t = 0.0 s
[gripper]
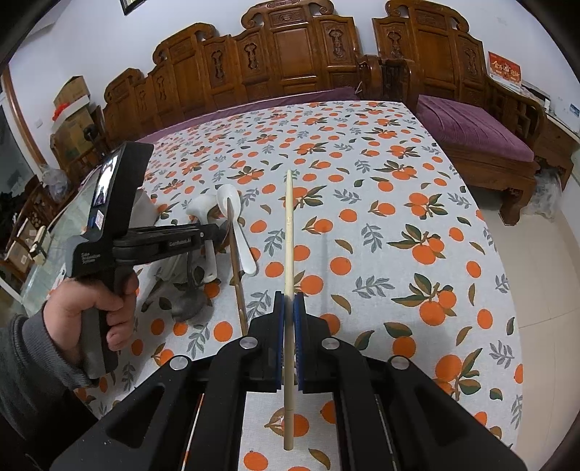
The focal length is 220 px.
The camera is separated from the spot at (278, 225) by 267 millimeters.
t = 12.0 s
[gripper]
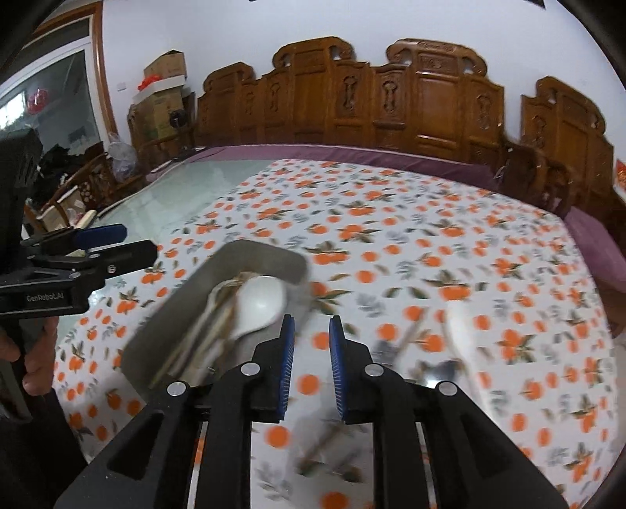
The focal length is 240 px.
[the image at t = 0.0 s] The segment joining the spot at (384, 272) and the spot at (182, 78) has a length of 1616 millimeters.
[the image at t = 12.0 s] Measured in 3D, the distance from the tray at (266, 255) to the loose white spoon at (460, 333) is 240 millimeters.
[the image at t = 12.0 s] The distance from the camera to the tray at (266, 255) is 284 millimeters.
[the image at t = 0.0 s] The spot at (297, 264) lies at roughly 229 millimeters from the camera.
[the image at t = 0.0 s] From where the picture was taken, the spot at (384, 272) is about 202 millimeters away.
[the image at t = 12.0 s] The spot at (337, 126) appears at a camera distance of 1146 millimeters.
